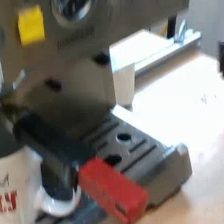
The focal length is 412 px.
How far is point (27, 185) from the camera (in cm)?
38.4
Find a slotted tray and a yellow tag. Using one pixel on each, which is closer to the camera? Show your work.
Slotted tray: pixel (157, 163), depth ≈ 47.9 cm
Yellow tag: pixel (30, 25), depth ≈ 27.7 cm
Depths: 27.7 < 47.9
Closer to the camera: yellow tag
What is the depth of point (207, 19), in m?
1.30
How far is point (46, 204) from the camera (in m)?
0.41
